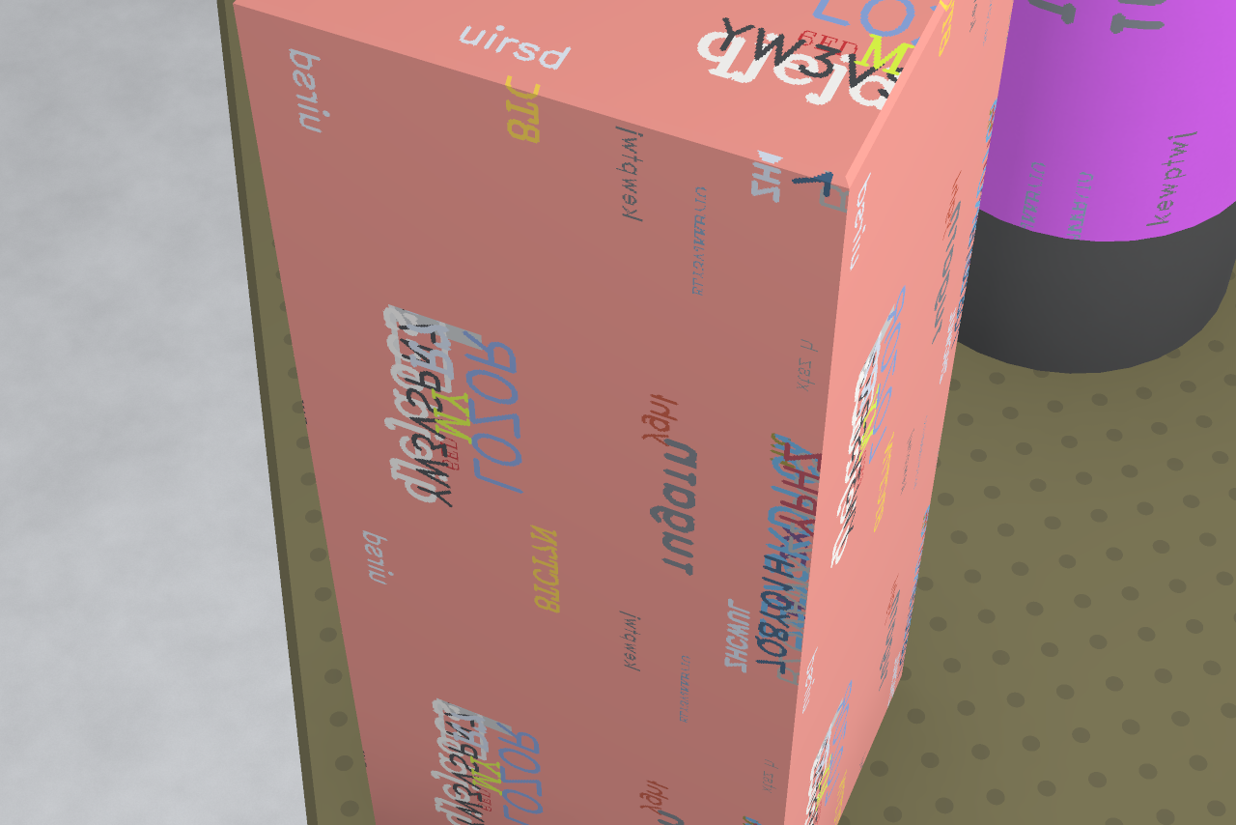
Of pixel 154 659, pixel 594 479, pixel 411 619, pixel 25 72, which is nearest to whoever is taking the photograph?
pixel 594 479

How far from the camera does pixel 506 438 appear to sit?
30.2cm

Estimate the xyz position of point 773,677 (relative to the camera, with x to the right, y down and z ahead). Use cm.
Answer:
(2.2, 3.7, 31.7)

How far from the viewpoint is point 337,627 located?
43.8 centimetres

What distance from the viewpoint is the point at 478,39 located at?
0.840ft

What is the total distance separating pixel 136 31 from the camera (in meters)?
1.654

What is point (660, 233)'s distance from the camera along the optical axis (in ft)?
0.851

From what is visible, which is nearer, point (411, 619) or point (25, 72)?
point (411, 619)

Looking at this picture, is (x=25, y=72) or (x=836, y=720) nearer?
(x=836, y=720)

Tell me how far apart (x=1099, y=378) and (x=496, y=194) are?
0.241 m

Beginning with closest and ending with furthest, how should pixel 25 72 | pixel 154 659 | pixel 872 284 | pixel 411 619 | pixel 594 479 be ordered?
1. pixel 872 284
2. pixel 594 479
3. pixel 411 619
4. pixel 154 659
5. pixel 25 72

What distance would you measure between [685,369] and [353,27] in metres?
0.057

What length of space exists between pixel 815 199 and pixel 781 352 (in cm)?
2.6

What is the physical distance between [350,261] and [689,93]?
0.059m

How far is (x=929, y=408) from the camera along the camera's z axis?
0.351m

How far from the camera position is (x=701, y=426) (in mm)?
283

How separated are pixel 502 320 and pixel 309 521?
0.592ft

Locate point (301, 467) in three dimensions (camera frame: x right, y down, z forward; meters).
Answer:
(-0.065, 0.011, 0.463)

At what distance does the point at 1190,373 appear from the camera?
478mm

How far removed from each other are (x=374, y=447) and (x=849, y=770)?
0.414 ft

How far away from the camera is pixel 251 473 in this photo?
4.566 ft

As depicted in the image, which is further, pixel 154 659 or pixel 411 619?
pixel 154 659

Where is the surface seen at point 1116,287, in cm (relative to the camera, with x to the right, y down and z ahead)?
(10.1, -2.5, 45.8)
